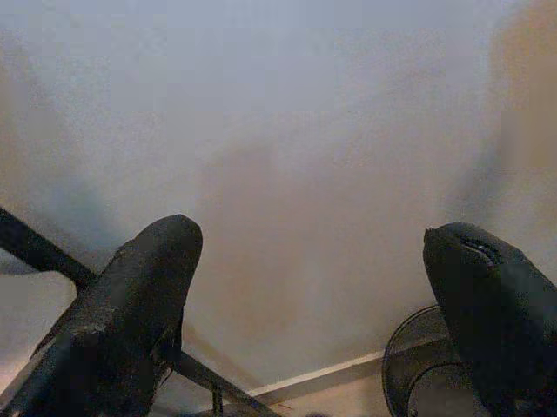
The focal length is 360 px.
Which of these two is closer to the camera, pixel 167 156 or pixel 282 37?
pixel 282 37

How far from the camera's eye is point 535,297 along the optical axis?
0.063 m

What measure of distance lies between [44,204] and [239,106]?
213 mm

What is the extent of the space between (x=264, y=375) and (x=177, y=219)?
0.771m

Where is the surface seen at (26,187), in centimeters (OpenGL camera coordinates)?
(-23.3, 2.0, -32.5)

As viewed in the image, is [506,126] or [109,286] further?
[506,126]

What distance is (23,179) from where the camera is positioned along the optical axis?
319 millimetres

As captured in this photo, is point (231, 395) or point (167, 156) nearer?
point (167, 156)

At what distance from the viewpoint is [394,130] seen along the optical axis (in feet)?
1.199

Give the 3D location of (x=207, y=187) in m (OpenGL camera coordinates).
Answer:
(-0.075, 0.022, -0.364)

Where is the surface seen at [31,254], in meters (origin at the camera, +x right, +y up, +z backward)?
(-0.251, -0.045, -0.358)

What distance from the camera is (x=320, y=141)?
35.6 cm

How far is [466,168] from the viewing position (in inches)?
16.61

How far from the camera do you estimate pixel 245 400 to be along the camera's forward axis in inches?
32.43

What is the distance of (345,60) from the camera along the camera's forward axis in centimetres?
29.8

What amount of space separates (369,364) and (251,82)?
2.332 feet

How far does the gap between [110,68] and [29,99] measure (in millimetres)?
69

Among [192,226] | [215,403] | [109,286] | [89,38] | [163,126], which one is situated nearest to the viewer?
[109,286]

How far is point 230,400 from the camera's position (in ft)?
2.685

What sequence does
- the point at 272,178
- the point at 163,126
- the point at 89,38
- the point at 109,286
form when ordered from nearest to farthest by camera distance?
the point at 109,286
the point at 89,38
the point at 163,126
the point at 272,178

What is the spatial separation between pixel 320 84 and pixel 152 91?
14.0cm

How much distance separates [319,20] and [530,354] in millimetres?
270

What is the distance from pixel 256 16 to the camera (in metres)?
0.260
